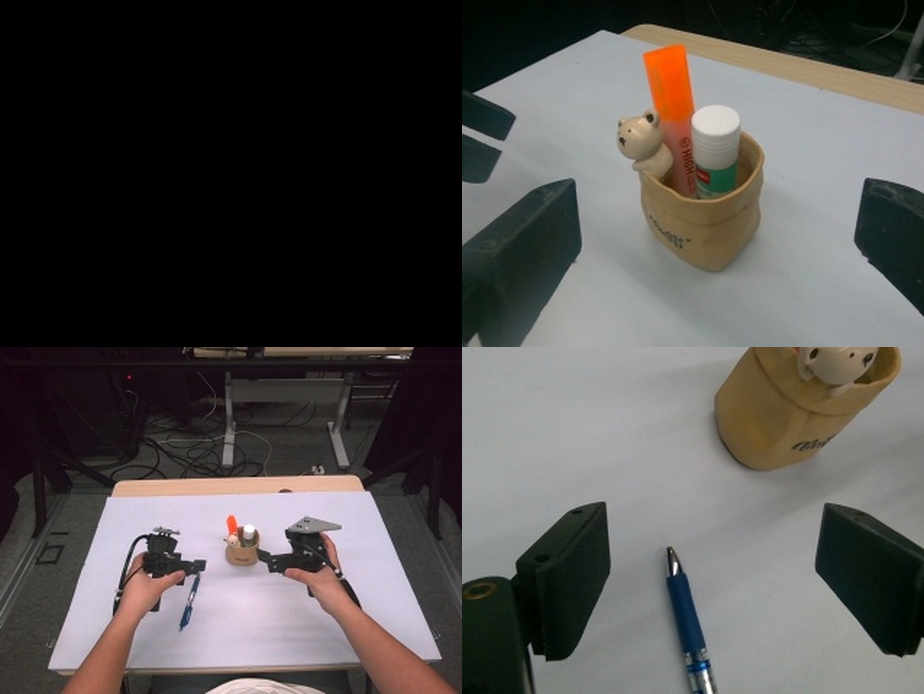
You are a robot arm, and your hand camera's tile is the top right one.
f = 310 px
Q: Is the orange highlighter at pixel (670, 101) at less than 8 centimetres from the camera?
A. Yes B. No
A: B
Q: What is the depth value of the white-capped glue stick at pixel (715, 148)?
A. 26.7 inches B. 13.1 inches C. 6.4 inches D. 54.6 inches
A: C
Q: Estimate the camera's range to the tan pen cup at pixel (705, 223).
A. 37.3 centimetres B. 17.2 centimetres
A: B
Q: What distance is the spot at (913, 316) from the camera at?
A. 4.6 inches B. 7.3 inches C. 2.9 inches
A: B
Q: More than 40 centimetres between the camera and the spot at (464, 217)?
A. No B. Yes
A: A
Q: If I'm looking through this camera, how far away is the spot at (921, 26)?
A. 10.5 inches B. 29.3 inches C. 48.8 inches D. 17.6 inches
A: C
